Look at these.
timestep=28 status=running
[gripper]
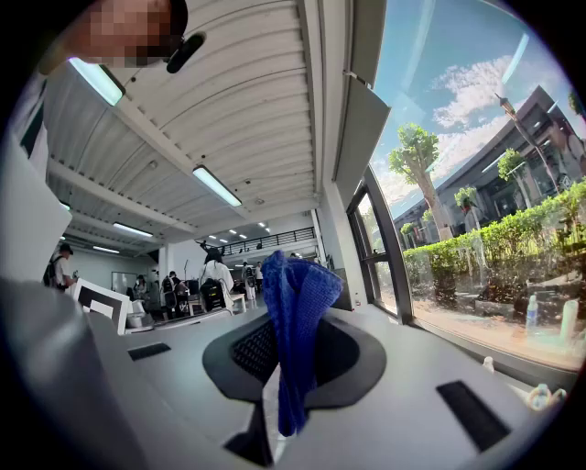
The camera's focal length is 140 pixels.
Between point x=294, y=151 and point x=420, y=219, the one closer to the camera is point x=420, y=219.
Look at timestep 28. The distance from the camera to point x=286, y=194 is 3.33 m.
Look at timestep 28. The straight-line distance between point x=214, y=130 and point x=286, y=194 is 2.15 m.
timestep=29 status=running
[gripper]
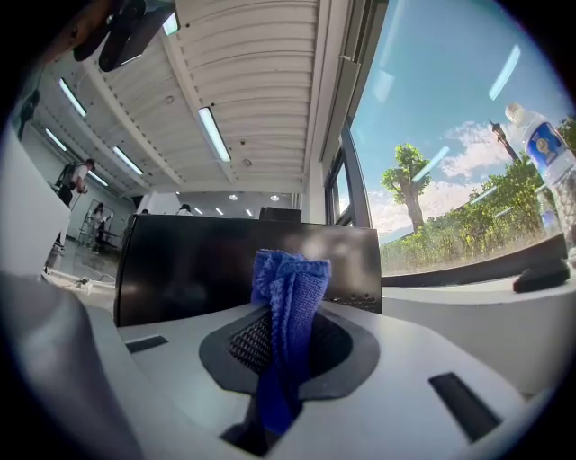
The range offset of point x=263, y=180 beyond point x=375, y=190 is 2.67 m.
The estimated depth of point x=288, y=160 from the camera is 2.98 m.
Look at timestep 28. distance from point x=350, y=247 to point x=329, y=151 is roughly 1.53 m
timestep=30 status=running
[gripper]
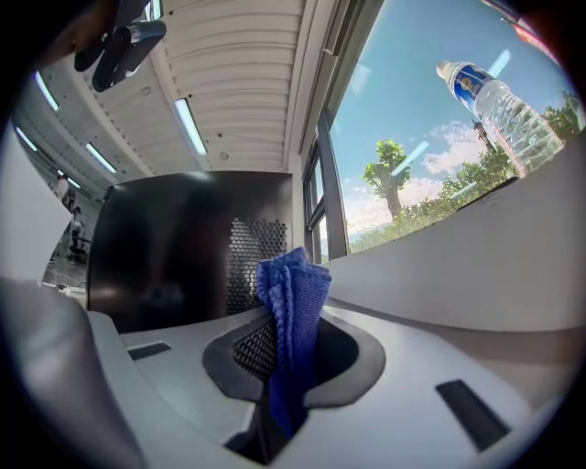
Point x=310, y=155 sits 1.80 m from the camera.
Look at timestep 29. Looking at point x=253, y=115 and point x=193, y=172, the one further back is point x=193, y=172.
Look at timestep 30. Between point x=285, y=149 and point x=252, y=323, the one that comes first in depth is point x=252, y=323.
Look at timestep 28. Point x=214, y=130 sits 1.36 m from the camera.
